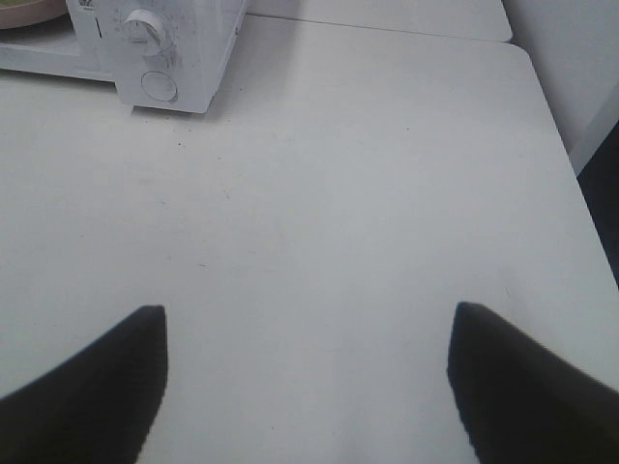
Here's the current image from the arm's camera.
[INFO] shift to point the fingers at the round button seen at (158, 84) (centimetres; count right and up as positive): [-14, 2]
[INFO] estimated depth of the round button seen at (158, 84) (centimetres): 49
